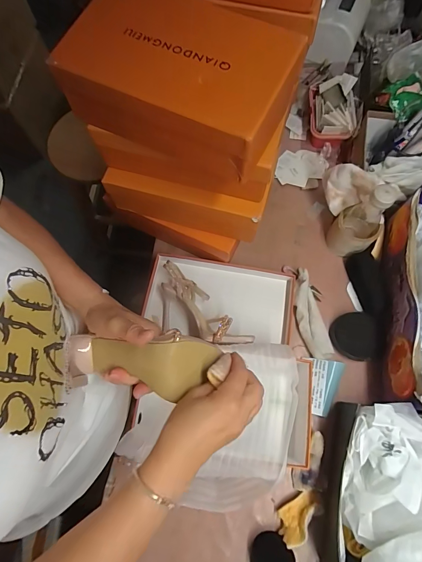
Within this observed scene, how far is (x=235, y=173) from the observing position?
1.413 ft

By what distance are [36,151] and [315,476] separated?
1610 mm

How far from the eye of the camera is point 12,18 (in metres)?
1.182

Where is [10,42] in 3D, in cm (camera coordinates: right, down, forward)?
(-75.8, -90.3, 120.2)

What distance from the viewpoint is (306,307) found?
2.105ft

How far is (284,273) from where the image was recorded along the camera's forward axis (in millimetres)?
662

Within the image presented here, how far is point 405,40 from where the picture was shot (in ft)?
2.312

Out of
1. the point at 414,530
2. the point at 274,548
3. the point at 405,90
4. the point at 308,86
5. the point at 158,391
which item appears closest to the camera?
the point at 158,391

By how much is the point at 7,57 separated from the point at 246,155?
1351mm

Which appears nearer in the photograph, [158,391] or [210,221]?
[158,391]

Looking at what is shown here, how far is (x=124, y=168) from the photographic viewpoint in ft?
1.825

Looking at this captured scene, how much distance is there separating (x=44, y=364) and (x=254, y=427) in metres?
0.376

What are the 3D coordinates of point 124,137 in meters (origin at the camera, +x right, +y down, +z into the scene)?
(-0.129, -0.214, 0.477)

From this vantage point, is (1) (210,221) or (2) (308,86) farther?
(2) (308,86)

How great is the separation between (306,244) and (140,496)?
0.574 meters

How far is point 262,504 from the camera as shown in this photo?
0.554 m

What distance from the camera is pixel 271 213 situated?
75.8cm

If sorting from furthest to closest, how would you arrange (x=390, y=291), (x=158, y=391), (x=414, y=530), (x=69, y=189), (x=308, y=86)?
(x=69, y=189) > (x=308, y=86) > (x=390, y=291) > (x=414, y=530) > (x=158, y=391)

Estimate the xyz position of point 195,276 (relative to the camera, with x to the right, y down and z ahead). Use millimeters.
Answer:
(-33, -9, 694)

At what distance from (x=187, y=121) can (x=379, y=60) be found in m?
0.634

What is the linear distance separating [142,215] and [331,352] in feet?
1.503

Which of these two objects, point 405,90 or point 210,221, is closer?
point 210,221

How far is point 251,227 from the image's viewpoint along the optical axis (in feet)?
1.818
